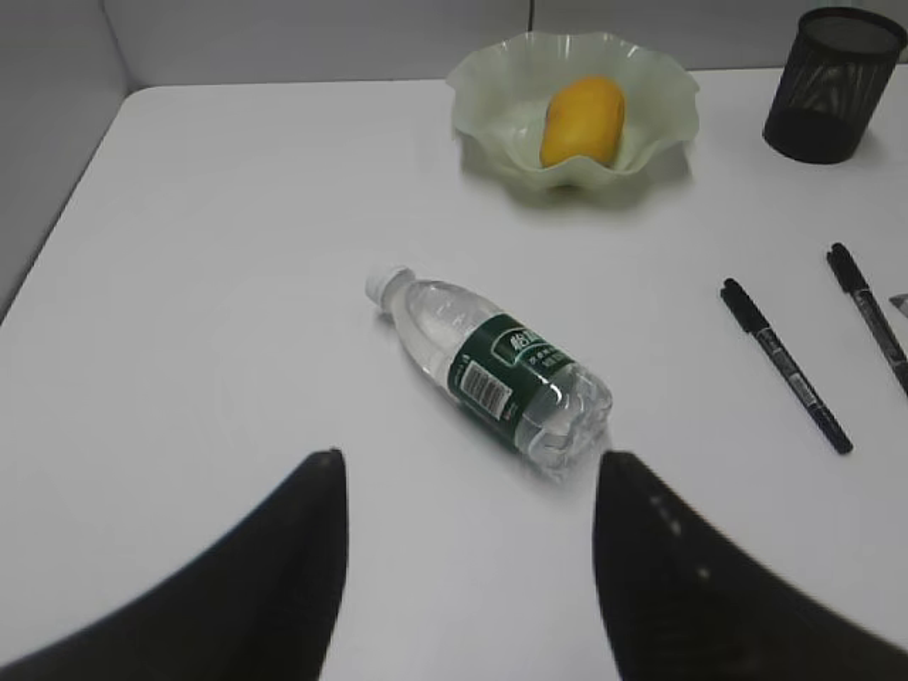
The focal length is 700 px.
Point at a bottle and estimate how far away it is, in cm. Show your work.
Location: (490, 362)
Edges: (453, 399), (518, 322)
Size in the image = √((518 − 453)² + (399 − 322)²) = 101 px
Real size ≈ 5.9 cm
Depth = focal length × real size / size in the image = 700 × 5.9 / 101 = 40.9 cm
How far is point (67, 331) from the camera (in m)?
0.472
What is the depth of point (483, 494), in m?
0.386
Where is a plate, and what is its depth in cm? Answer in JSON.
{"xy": [484, 85], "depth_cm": 62.0}
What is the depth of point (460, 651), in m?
0.332
